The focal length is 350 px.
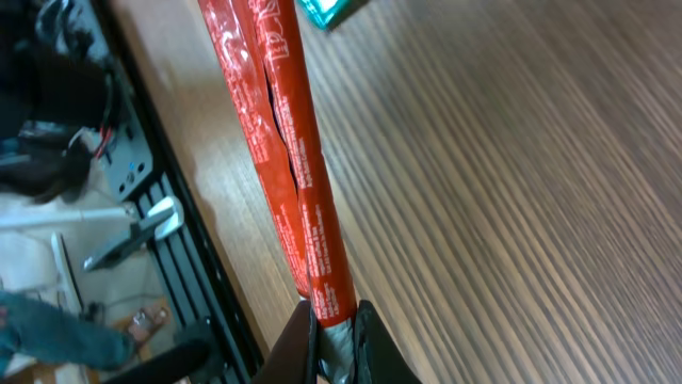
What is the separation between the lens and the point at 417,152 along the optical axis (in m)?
0.21

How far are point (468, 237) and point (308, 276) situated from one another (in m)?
0.14

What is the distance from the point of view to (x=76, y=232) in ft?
5.36

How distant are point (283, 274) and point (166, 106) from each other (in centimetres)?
19.4

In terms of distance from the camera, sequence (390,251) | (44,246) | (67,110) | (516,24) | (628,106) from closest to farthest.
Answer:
(628,106)
(516,24)
(390,251)
(67,110)
(44,246)

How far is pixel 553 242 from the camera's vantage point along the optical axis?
0.18 metres

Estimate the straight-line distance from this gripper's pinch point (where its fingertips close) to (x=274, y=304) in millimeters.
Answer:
187

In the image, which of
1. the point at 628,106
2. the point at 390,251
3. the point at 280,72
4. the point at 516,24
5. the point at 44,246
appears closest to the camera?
the point at 280,72

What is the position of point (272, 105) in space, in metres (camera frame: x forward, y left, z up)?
(0.079, 0.015, 0.020)

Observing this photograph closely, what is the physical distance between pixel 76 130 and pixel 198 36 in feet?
0.43

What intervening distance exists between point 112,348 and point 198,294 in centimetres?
90.4

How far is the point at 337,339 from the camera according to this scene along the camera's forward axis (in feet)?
0.27

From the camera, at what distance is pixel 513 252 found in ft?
0.61

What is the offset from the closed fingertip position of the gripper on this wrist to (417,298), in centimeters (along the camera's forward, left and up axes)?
(11.8, -4.9, -3.1)

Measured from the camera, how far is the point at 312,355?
71 millimetres

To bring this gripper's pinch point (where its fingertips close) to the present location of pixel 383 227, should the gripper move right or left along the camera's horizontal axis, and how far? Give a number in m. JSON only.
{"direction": "right", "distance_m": 0.029}

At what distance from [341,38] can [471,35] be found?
83 mm

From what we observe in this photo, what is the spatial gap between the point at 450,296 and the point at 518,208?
63 mm

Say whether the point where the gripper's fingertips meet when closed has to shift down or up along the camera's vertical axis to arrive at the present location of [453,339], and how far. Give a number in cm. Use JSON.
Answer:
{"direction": "down", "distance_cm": 5.3}

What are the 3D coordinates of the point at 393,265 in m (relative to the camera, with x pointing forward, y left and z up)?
(0.219, -0.036, -0.047)

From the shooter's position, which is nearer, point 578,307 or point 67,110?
point 578,307

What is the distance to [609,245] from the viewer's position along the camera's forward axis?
0.17 metres

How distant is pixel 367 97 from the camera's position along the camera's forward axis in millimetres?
223

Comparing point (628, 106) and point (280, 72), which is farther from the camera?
point (628, 106)

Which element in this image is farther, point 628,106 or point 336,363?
point 628,106

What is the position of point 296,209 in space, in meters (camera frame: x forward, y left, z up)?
(0.083, 0.010, -0.004)

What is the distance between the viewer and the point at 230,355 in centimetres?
26.6
